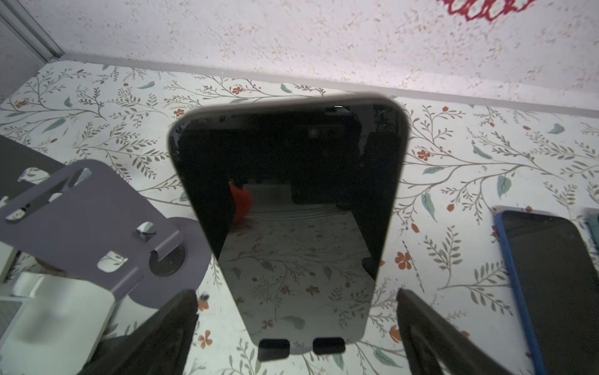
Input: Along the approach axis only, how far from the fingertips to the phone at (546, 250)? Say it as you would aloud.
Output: Eighty-seven millimetres
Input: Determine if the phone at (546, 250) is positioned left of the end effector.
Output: No
